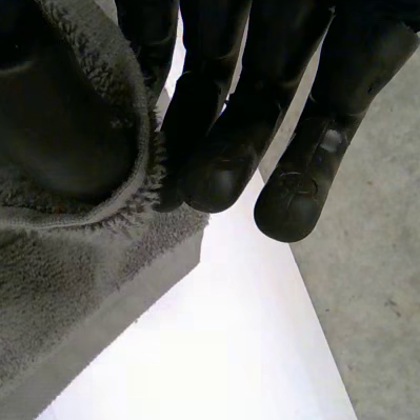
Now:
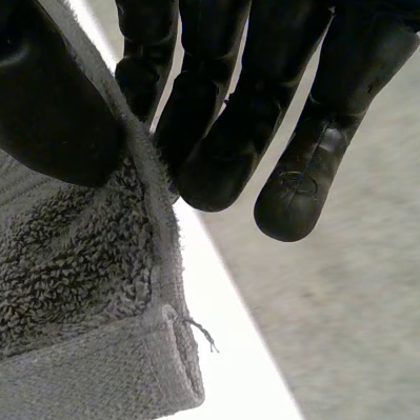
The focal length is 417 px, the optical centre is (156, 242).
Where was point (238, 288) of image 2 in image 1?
[307, 287]
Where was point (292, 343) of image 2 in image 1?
[362, 353]
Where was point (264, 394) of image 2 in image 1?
[337, 409]
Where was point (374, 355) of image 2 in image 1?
out of view
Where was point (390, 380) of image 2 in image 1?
out of view
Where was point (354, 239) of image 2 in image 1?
out of view
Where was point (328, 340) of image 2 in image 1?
[407, 355]
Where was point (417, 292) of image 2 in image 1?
out of view
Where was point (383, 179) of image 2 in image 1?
out of view
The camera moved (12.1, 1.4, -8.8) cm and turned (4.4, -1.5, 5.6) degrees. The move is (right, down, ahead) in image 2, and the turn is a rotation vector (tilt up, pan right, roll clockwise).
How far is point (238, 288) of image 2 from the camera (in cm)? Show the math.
In image 1: (307, 287)
Lens distortion: small
Without the rotation = (307, 287) rotated by (-4.4, 1.5, -5.6) degrees = (326, 304)
Disparity in x = 326 − 238 = 88 px
Pixels from centre = 326 − 156 = 170 px
Depth = (focal length × move right − pixels from centre × move ahead) / disparity = (417 × 12.1 − 170 × (-8.8)) / 88 = (5045.7 − (-1496)) / 88 = 6541.7 / 88 = 74.3 cm
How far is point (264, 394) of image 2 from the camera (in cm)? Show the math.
In image 1: (337, 409)
Lens distortion: small
Without the rotation = (337, 409) rotated by (-4.4, 1.5, -5.6) degrees = (374, 430)
Disparity in x = 374 − 264 = 110 px
Pixels from centre = 374 − 156 = 218 px
Depth = (focal length × move right − pixels from centre × move ahead) / disparity = (417 × 12.1 − 218 × (-8.8)) / 110 = (5045.7 − (-1918.4)) / 110 = 6964.1 / 110 = 63.3 cm
